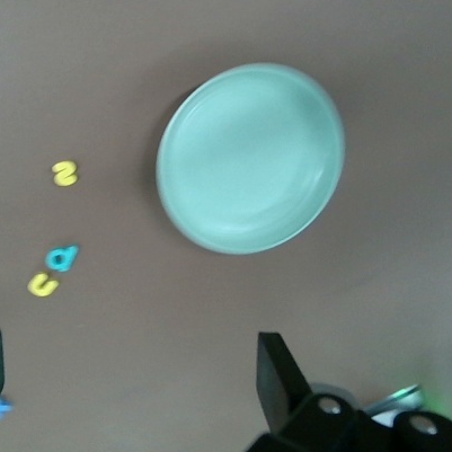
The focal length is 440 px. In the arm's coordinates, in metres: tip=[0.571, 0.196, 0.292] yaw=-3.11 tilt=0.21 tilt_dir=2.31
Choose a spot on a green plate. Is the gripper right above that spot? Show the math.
Green plate: at (251, 159)
Spot straight below the gripper: (108, 163)
Gap right in the image ~ 0.153 m
Gap up in the image ~ -0.003 m
Image right, in the arm's axes = (cos(yaw), sin(yaw)) = (cos(-3.11), sin(-3.11)) = (-1.000, -0.032)
Image up, in the arm's axes = (-sin(yaw), cos(yaw)) = (0.032, -1.000)
Move = gap right * image right + gap up * image up = 0.153 * (-1.000, -0.032) + (-0.003) * (0.032, -1.000) = (-0.153, -0.002) m
Target = tip + move = (0.571, 0.196) + (-0.153, -0.002) = (0.418, 0.194) m
Length of the move = sqrt((-0.153)**2 + (-0.002)**2) = 0.153 m
Lined up (within 0.02 m)? 0.153 >= 0.02, so no
